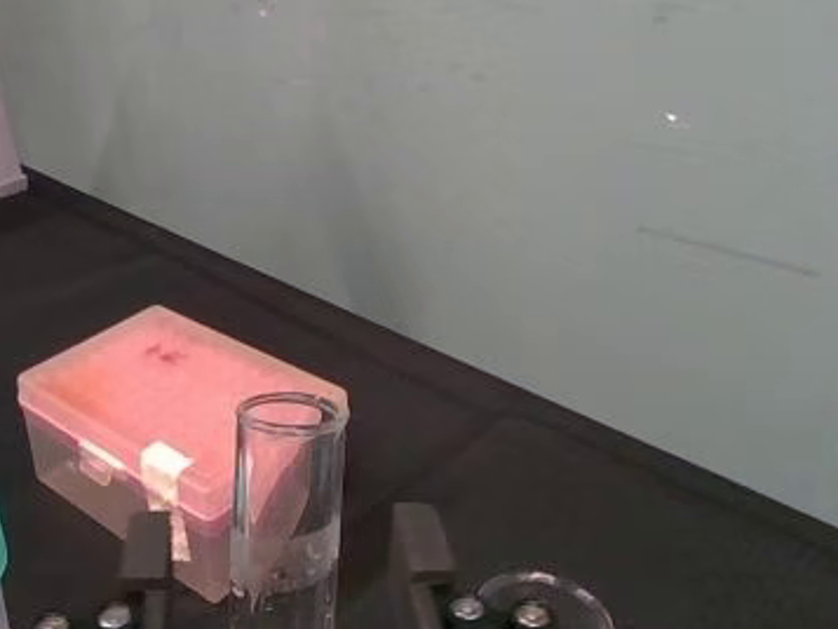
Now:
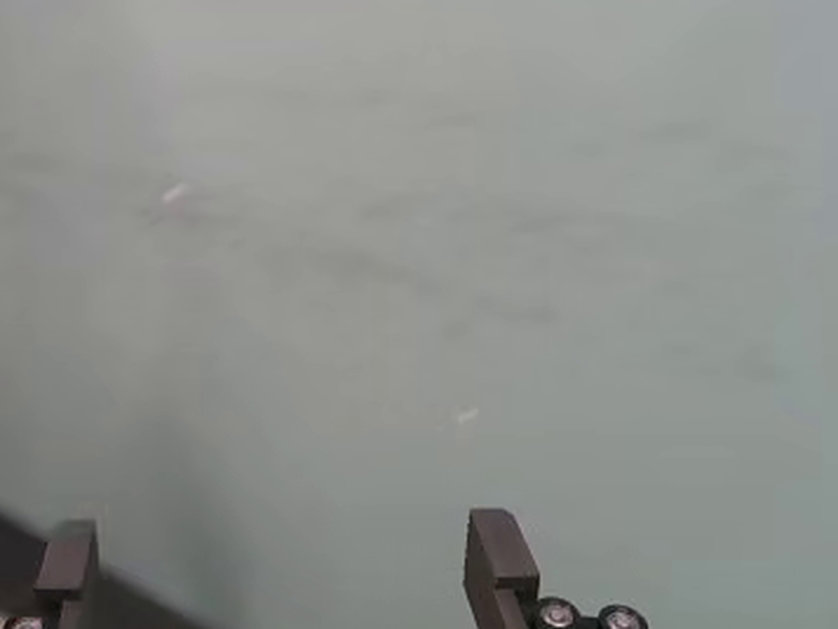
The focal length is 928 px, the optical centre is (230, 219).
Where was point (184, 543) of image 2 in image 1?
[351, 273]
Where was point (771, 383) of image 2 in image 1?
out of view
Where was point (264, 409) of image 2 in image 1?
[433, 126]
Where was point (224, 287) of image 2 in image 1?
out of view
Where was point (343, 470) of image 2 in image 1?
[524, 185]
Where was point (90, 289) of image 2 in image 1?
[240, 16]
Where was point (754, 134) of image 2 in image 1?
out of view
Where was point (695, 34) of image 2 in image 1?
out of view
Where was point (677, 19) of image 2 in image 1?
out of view
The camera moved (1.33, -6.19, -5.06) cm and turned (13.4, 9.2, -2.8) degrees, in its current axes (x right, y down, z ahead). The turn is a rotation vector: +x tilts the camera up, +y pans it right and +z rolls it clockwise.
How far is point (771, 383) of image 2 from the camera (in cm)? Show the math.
Match in image 1: out of view, so can't triangulate
Depth ≈ 59.0 cm
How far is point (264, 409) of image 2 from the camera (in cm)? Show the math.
Match in image 1: (433, 126)
Lens distortion: small
With the camera's turn undone = (433, 126) rotated by (-13.4, -9.2, 2.8) degrees = (280, 350)
Parallax in y = 350 − 409 = -59 px
Pixels from centre = 350 − 219 = 131 px
Depth = (focal length × move down − pixels from centre × move ahead) ÷ parallax = (928 × (-6.19) − 131 × (-5.06)) ÷ (-59) = (-5744.32 − (-662.86)) ÷ (-59) = -5081.46 ÷ (-59) = 86.1 cm
